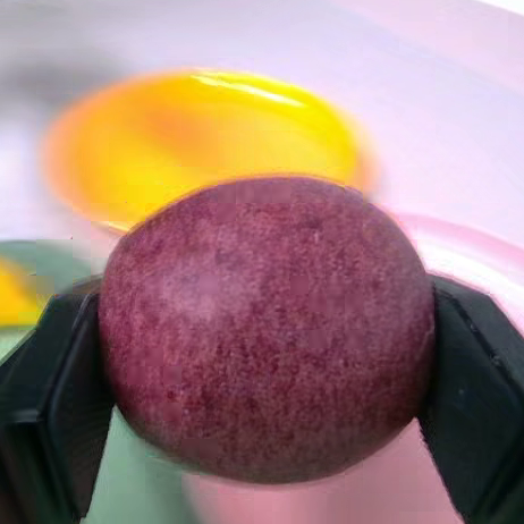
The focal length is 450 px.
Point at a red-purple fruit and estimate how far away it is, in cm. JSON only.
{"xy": [267, 307], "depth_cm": 6.6}
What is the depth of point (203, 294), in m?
0.067
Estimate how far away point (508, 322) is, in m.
0.068
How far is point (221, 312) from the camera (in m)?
0.066
